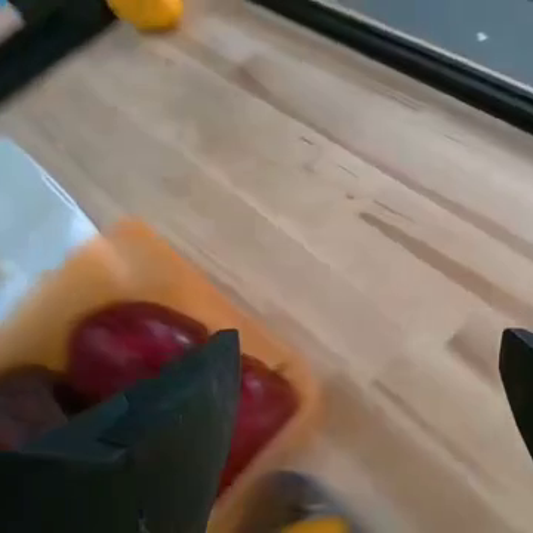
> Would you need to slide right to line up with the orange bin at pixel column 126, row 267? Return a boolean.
False
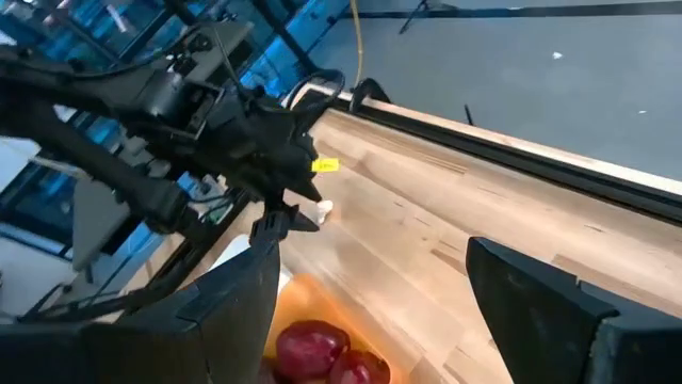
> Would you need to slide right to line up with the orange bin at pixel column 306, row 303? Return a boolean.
False
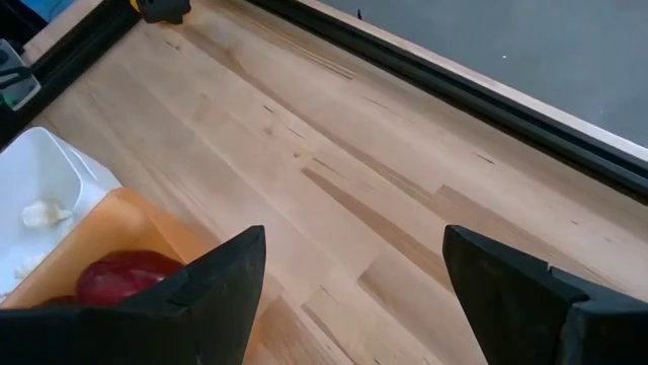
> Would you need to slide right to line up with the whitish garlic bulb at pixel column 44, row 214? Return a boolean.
False
